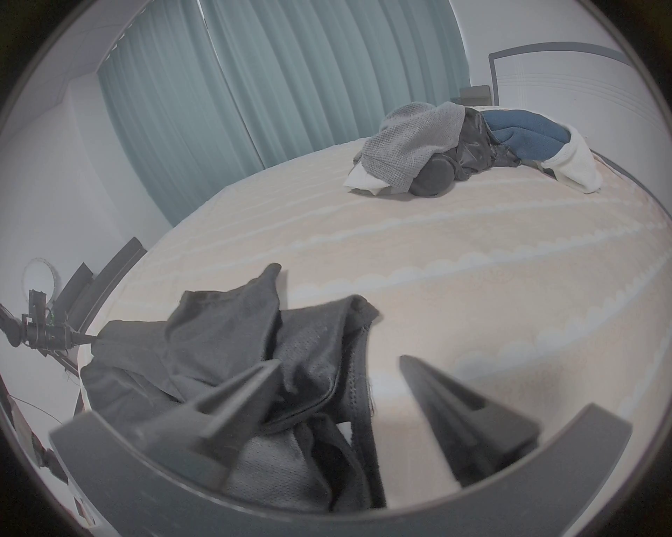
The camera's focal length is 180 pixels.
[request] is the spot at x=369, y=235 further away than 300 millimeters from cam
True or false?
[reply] False
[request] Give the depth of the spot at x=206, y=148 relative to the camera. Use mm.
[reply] 1199 millimeters
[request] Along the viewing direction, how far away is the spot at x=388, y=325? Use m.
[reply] 0.114 meters
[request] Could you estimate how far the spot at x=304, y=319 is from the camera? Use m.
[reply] 0.119 meters
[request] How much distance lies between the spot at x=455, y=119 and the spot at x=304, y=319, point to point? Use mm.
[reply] 327 millimeters
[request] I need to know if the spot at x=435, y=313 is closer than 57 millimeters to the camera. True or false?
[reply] False
